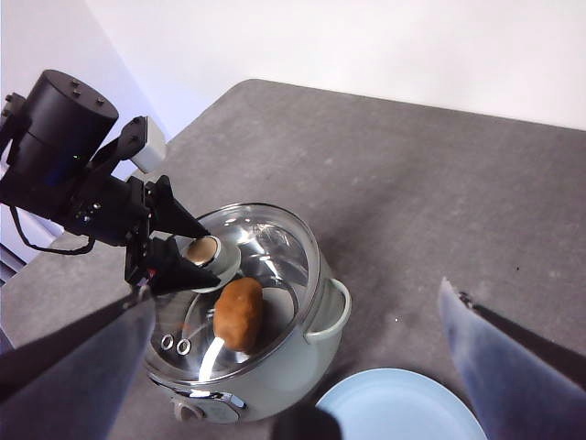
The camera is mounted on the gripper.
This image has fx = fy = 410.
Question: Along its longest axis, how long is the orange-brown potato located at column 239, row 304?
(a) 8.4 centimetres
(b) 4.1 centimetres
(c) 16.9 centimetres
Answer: a

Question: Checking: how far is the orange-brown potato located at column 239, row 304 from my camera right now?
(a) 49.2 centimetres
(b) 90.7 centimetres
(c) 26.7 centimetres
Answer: a

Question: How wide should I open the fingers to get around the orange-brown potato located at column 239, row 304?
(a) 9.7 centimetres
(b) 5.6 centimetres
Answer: b

